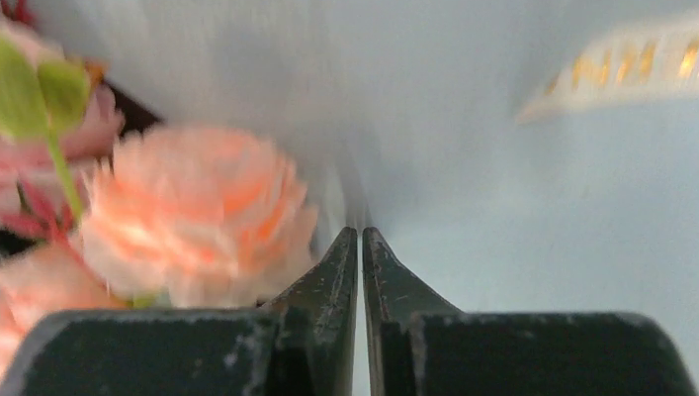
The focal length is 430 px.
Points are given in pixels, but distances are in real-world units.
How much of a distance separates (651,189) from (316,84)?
0.341 feet

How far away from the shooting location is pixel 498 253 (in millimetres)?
137

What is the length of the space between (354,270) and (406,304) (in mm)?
28

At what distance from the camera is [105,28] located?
0.545 feet

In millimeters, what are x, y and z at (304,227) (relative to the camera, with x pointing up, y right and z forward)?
(-9, -14, 134)

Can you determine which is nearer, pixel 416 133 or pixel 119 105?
pixel 416 133

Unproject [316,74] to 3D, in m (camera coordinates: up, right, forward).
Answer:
(0.041, -0.011, 0.140)

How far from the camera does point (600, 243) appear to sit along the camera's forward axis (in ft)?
0.407

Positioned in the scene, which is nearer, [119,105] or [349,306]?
[349,306]

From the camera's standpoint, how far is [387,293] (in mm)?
88

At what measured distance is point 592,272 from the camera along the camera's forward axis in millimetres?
128

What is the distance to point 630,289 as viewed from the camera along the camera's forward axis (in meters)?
0.125

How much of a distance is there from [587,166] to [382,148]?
6.1 cm

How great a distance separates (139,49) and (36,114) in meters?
0.061

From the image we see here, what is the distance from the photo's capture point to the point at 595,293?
0.130m

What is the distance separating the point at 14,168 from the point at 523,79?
0.535 feet

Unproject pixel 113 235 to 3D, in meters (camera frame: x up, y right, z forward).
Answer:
(-0.010, -0.062, 0.113)

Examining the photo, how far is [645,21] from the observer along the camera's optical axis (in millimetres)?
102

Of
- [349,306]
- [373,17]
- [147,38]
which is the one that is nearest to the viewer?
[349,306]

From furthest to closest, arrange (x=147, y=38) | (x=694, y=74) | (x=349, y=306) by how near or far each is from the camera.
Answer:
(x=147, y=38) → (x=694, y=74) → (x=349, y=306)

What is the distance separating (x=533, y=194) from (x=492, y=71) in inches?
1.52

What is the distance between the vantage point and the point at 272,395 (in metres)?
0.032
